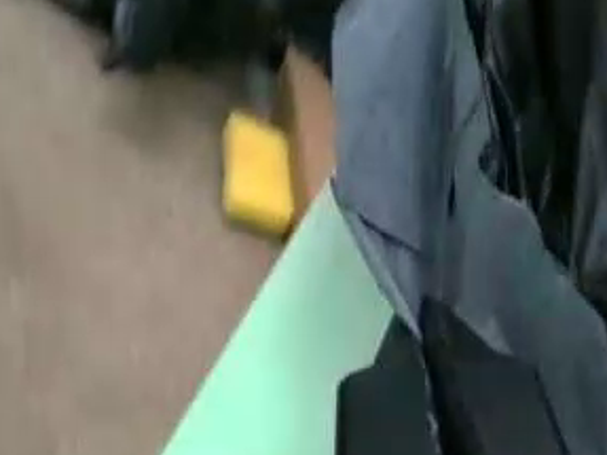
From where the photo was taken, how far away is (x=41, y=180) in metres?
0.587

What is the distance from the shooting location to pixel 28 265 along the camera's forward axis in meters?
0.530

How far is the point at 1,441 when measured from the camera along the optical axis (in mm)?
433

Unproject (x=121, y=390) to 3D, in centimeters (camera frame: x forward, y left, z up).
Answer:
(50.2, 13.2, -8.9)

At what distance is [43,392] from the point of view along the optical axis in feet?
1.538

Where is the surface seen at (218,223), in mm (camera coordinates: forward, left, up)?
(669, 81, 2)

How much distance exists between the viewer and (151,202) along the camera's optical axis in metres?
0.640

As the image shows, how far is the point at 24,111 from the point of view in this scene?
24.80 inches

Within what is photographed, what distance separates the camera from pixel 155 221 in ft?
2.061

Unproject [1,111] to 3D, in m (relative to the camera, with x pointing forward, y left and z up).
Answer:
(0.615, 0.257, 0.072)

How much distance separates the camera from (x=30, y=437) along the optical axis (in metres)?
0.444

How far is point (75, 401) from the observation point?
0.476 meters

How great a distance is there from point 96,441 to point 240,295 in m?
0.195
